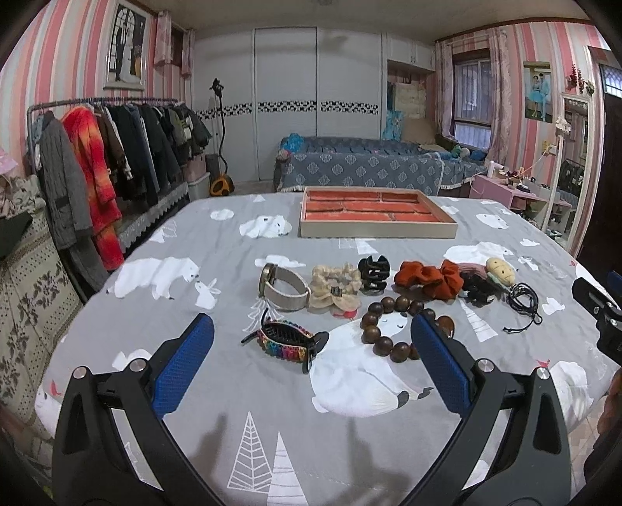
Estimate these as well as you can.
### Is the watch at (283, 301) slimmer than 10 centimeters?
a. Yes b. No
a

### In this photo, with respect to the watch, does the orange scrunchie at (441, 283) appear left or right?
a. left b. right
b

